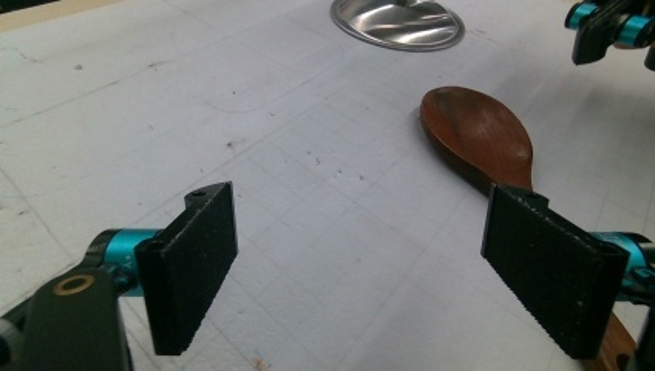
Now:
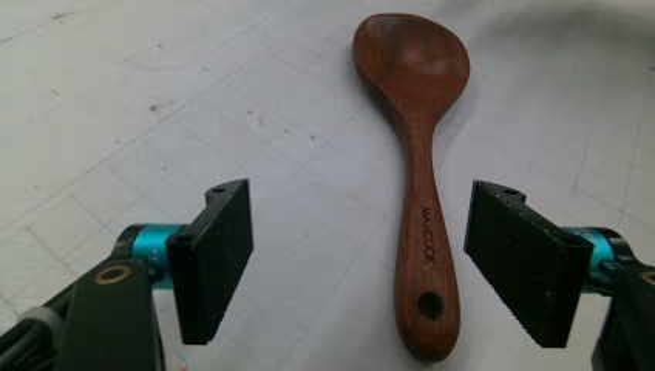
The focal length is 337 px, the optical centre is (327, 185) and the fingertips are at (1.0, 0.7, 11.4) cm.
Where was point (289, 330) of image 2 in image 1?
[344, 337]
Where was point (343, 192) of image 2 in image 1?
[388, 226]
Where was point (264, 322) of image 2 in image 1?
[324, 329]
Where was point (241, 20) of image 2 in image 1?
[300, 74]
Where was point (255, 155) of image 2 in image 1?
[314, 189]
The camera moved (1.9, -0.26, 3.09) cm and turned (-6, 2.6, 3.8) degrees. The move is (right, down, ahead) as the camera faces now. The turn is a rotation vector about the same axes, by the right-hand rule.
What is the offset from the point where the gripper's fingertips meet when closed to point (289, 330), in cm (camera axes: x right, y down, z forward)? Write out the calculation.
In image 1: (344, 337)
Lens distortion: small
Corrected for the turn = (344, 337) rotated by (6, -2.6, -3.8) degrees = (337, 295)
Disparity in x = 337 - 289 = 48 px
Pixels from centre = 337 - 327 = 10 px
Depth = (focal length * move right - pixels from centre * move ahead) / disparity = (337 * 1.9 - 10 * 3.09) / 48 = (640.3 - 30.9) / 48 = 609.4 / 48 = 12.7 cm
Right of the camera = (x - centre x) * depth / focal length = (289 - 327) * 12.7 / 337 = -1.4 cm
Down from the camera = (y - centre y) * depth / focal length = (330 - 185) * 12.7 / 337 = 5.5 cm
Offset = (right, down, depth) - fingertips = (-1.4, 5.5, 12.7) - (1.0, 0.7, 11.4) = (-2.4, 4.8, 1.3) cm
Between the fingers? no
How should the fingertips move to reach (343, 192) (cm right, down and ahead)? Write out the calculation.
In image 1: (388, 226)
Lens distortion: small
Corrected for the turn = (388, 226) rotated by (6, -2.6, -3.8) degrees = (373, 187)
Disparity in x = 373 - 343 = 30 px
Pixels from centre = 373 - 327 = 46 px
Depth = (focal length * move right - pixels from centre * move ahead) / disparity = (337 * 1.9 - 46 * 3.09) / 30 = (640.3 - 142.14) / 30 = 498.16 / 30 = 16.6 cm
Right of the camera = (x - centre x) * depth / focal length = (343 - 327) * 16.6 / 337 = 0.8 cm
Down from the camera = (y - centre y) * depth / focal length = (192 - 185) * 16.6 / 337 = 0.3 cm
Offset = (right, down, depth) - fingertips = (0.8, 0.3, 16.6) - (1.0, 0.7, 11.4) = (-0.2, -0.4, 5.2) cm
Between the fingers? no
